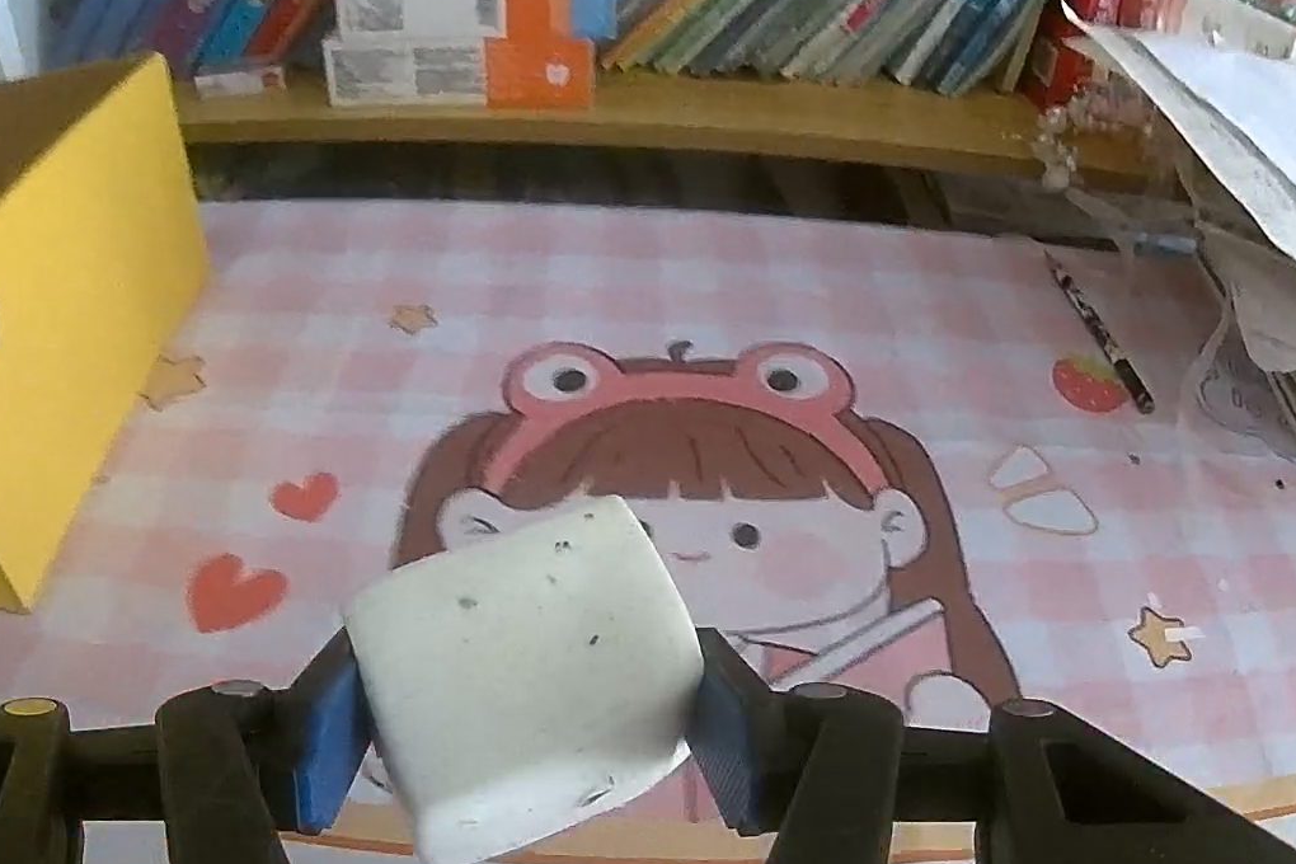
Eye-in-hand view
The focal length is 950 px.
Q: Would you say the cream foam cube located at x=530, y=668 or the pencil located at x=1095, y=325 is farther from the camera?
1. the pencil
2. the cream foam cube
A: 1.
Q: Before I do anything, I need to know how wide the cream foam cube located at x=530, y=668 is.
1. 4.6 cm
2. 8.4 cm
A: 1.
